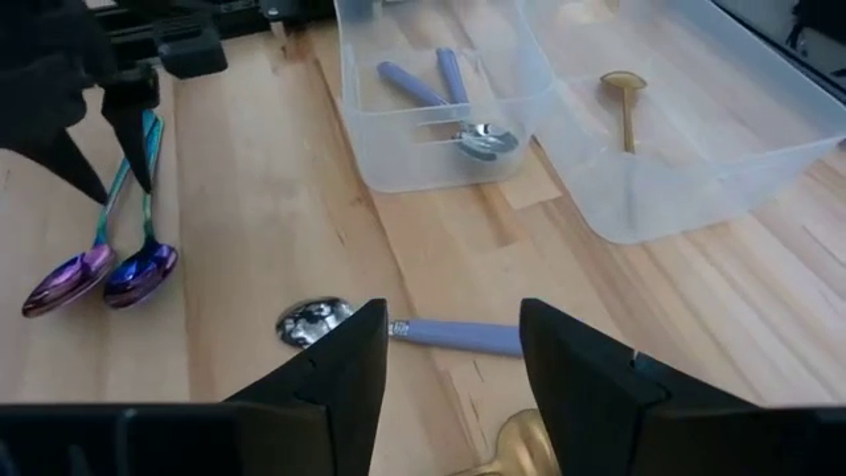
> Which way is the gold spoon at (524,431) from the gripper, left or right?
Should be right.
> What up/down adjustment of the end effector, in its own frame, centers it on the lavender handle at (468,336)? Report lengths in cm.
The up/down move of the end effector in its own frame that lines it up with the lavender handle at (468,336) is 8.8 centimetres down.
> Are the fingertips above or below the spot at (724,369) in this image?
In the image, the fingertips are above the spot at (724,369).
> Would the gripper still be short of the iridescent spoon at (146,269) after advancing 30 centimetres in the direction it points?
No
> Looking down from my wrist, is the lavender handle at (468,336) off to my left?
No
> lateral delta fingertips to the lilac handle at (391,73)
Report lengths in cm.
Estimate: 3.7 centimetres to the left.
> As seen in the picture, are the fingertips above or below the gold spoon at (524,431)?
In the picture, the fingertips are above the gold spoon at (524,431).
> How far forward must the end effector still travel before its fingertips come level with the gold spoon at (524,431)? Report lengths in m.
Approx. 0.075 metres.
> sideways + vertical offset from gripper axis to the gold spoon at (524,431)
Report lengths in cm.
The in-plane displacement from the gripper axis to the gold spoon at (524,431) amounts to 4.3 centimetres to the right and 11.3 centimetres down.
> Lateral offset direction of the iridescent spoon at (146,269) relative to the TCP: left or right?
Should be left.
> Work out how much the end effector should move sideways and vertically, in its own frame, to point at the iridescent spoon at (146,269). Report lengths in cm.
You'd move 18.3 centimetres to the left and 5.5 centimetres down.
